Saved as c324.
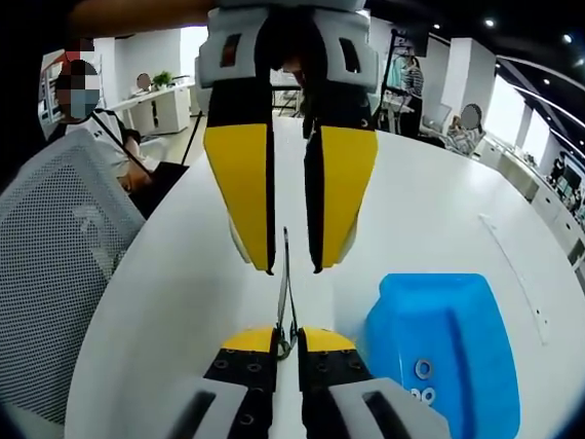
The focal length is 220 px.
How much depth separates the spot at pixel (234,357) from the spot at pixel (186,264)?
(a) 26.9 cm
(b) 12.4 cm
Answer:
b
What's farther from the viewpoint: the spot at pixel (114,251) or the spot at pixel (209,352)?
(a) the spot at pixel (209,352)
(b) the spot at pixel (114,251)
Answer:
b
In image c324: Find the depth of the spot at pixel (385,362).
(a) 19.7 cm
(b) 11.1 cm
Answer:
b
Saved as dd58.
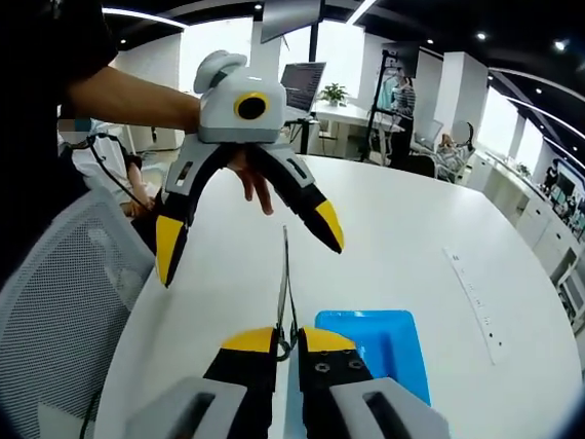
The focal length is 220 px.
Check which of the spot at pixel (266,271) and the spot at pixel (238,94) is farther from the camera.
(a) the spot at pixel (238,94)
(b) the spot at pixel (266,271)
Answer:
b
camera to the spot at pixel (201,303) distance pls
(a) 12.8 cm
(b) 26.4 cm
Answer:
b
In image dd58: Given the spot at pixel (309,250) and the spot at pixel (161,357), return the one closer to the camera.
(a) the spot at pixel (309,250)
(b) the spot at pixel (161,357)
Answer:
b
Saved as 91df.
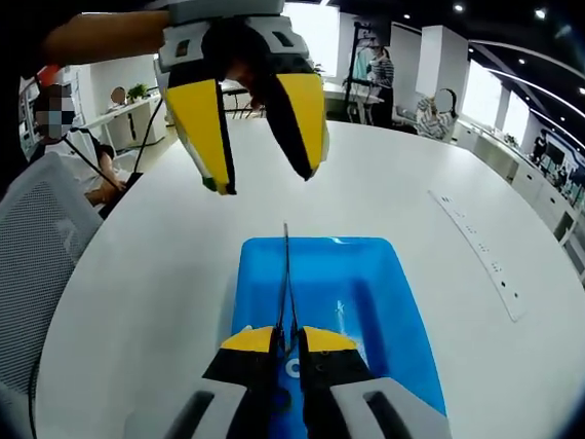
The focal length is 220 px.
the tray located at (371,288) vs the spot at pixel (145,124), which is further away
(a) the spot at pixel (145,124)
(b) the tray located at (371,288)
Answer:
a
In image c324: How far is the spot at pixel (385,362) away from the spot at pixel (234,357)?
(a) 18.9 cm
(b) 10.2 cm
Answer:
b
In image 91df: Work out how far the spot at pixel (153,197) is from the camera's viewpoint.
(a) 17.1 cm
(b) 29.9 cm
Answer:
b
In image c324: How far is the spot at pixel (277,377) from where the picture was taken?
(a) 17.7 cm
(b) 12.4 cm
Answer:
b
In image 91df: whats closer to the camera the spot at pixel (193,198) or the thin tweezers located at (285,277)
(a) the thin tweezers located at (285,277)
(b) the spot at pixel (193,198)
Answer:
a
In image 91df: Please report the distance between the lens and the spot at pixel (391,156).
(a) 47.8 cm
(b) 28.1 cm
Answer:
a
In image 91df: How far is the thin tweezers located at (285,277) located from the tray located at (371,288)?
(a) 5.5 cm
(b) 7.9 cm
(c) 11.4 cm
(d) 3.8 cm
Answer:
b
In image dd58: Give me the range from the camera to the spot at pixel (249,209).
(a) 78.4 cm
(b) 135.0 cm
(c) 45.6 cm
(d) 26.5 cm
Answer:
c
